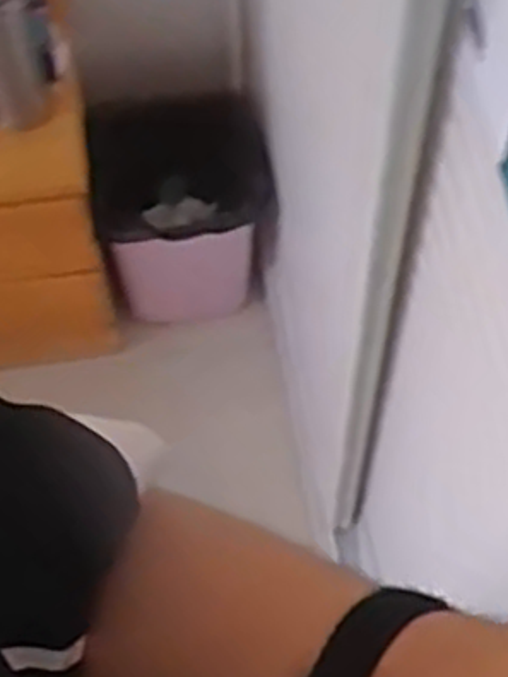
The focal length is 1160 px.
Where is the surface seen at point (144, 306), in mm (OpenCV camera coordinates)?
(-163, -47, 1725)

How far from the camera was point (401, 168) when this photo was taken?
2.760 ft

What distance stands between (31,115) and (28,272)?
0.269m

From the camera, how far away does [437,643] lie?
30.2 cm

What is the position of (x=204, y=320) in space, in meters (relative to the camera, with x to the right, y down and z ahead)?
(-0.078, -0.028, 1.818)

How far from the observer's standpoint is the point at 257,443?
181.2 cm

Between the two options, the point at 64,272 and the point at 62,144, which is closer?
the point at 62,144

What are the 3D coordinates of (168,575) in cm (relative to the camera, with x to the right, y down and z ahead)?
(-2.7, 7.5, 36.7)

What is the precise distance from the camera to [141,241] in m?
1.565

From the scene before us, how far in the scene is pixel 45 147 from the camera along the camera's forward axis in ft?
4.505

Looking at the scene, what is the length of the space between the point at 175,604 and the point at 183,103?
139.7 centimetres

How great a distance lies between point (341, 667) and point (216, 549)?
7.2 centimetres

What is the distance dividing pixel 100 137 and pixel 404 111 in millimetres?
913

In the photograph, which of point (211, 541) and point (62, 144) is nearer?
point (211, 541)

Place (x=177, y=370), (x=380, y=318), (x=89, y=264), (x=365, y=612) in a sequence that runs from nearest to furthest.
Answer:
(x=365, y=612) → (x=380, y=318) → (x=89, y=264) → (x=177, y=370)

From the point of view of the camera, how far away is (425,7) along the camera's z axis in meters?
0.700

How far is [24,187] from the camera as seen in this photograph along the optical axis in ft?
4.579

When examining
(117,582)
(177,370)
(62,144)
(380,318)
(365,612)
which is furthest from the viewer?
(177,370)

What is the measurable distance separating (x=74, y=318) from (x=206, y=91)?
386 millimetres

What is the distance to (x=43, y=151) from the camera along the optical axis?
1376 millimetres

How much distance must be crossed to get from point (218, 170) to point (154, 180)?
103mm

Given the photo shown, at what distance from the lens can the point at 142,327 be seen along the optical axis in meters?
1.762
